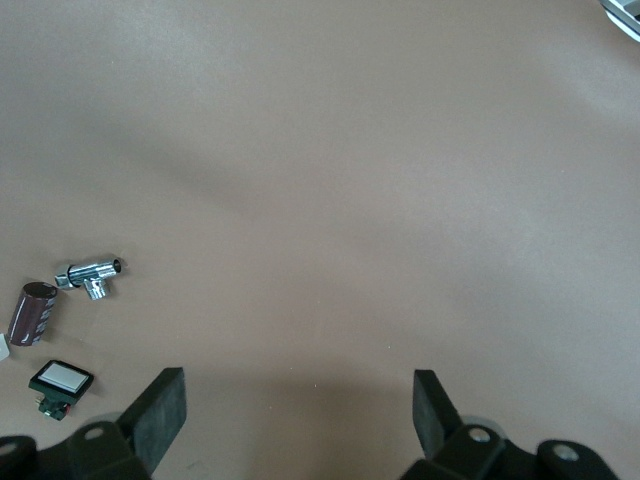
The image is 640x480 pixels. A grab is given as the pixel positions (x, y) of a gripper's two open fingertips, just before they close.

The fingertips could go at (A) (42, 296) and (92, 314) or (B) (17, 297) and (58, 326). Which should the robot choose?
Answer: B

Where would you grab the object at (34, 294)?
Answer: [[13, 302], [61, 320]]

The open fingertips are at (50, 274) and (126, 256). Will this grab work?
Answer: Yes

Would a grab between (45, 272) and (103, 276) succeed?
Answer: No

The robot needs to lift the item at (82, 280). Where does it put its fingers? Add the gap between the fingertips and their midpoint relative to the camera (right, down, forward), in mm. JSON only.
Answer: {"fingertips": [[84, 251], [100, 304]], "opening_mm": 59, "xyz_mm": [-239, 36, 399]}

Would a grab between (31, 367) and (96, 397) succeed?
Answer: Yes

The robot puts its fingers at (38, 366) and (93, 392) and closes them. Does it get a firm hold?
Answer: Yes

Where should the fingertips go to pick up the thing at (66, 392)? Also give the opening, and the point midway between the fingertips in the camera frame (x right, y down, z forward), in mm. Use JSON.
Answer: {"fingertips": [[27, 362], [105, 392]], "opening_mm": 88, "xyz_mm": [-282, 147, 423]}

